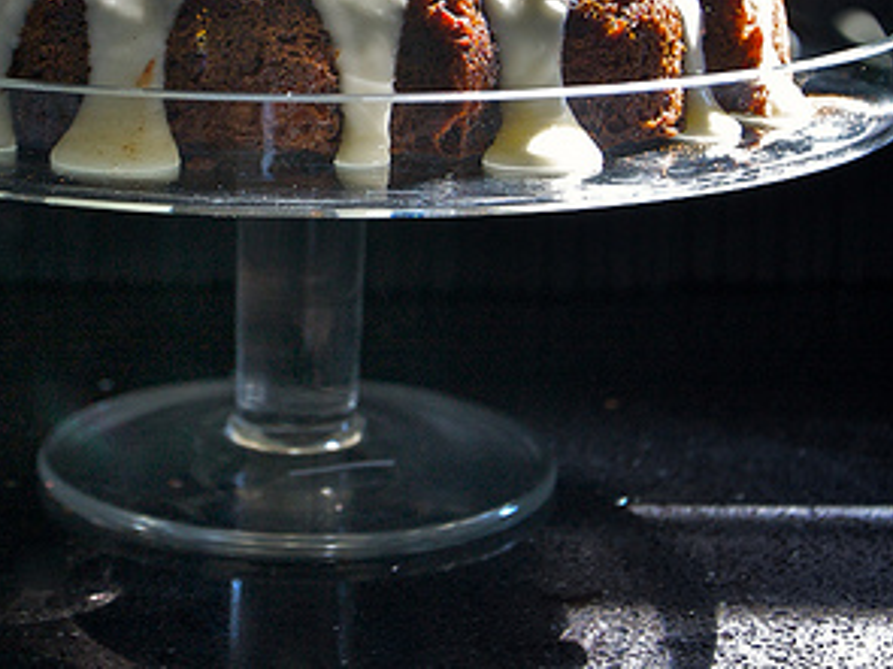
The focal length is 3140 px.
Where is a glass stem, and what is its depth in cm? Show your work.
Pixel: (298, 334)
Endpoints: (295, 452), (301, 219)
Span in pixels = sqrt((301 - 295)^2 + (452 - 219)^2) = 233 px
True span: about 6.1 cm
Distance from the camera = focal length * true span / span in pixels = 3140 * 6.1 / 233 = 82.2 cm
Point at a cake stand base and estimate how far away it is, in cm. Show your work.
Pixel: (304, 491)
Endpoints: (43, 473), (552, 479)
Span in pixels = sqrt((552 - 43)^2 + (479 - 473)^2) = 509 px
True span: about 13.2 cm
Distance from the camera = focal length * true span / span in pixels = 3140 * 13.2 / 509 = 81.4 cm
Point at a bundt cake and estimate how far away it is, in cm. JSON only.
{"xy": [313, 7], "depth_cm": 71.8}
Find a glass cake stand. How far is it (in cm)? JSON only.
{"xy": [304, 258], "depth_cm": 82.3}
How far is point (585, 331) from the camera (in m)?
0.97
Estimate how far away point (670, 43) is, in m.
0.74
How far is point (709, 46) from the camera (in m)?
0.76
